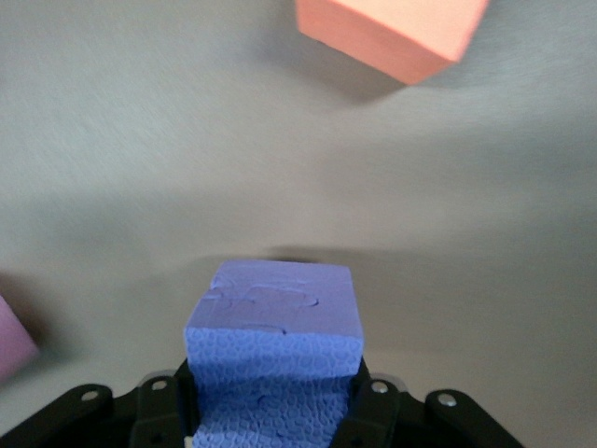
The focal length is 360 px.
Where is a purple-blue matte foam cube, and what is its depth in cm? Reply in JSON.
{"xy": [274, 331], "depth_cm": 11.7}
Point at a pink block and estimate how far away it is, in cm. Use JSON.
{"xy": [409, 39], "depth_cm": 12.6}
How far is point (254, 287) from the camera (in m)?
0.147
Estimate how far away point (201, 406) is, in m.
0.128
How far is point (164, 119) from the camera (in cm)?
19.1
